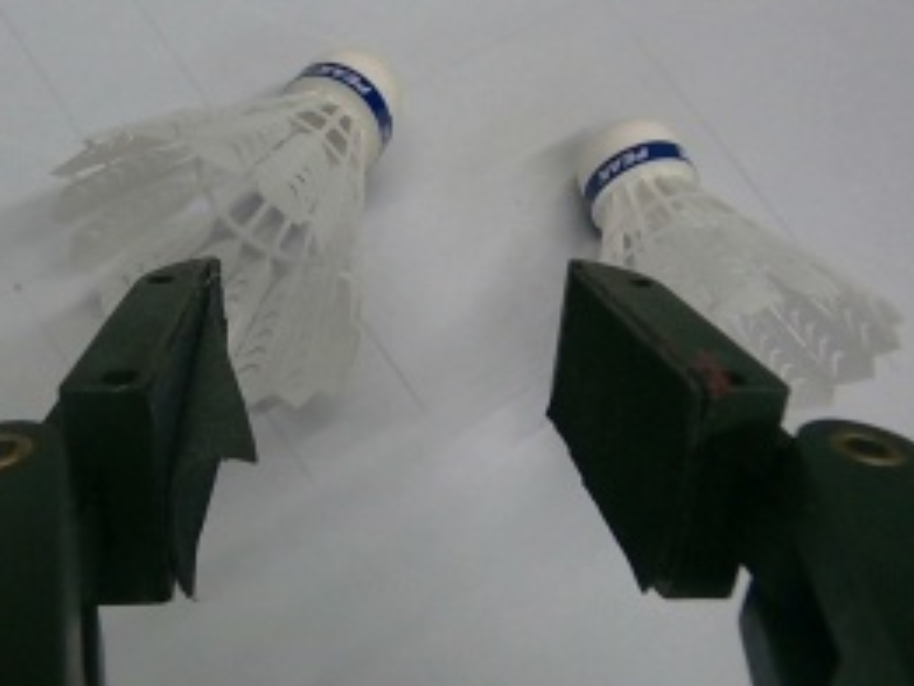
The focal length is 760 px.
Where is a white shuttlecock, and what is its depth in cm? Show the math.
Location: (810, 323)
Edges: (581, 152), (867, 377)
Size in the image = sqrt((867 - 581)^2 + (377 - 152)^2) = 364 px
Actual size ≈ 8.1 cm
Depth = focal length * actual size / size in the image = 760 * 8.1 / 364 = 16.9 cm
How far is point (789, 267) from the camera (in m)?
0.145
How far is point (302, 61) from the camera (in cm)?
19.3
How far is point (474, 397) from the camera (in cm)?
17.9
